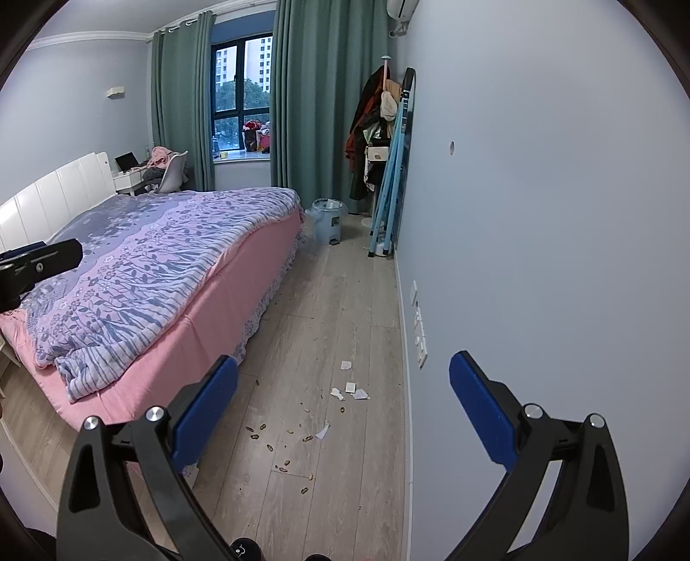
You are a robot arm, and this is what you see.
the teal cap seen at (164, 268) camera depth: Not in this picture.
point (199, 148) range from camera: 7 feet.
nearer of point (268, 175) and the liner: The liner.
